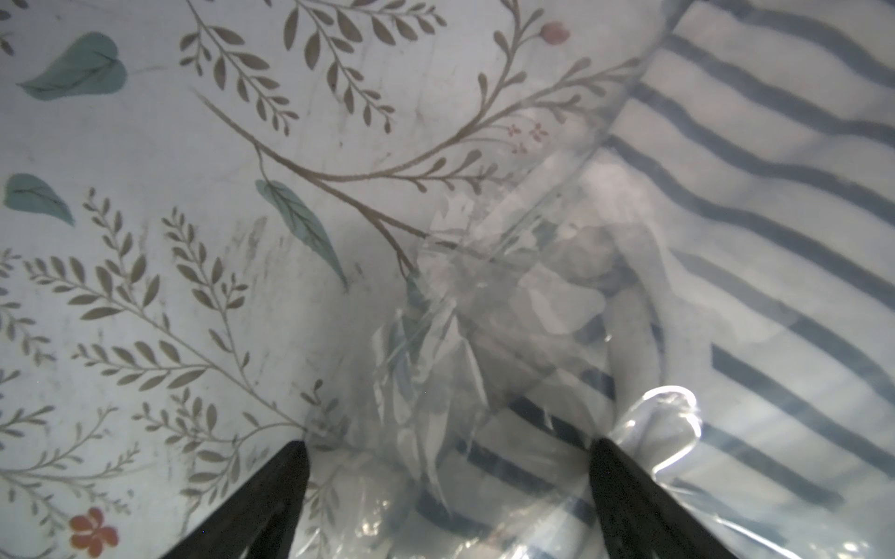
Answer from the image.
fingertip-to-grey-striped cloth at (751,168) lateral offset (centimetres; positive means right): 9
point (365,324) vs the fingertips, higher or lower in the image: higher
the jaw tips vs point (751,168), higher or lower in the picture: lower
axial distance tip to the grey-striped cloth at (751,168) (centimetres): 3
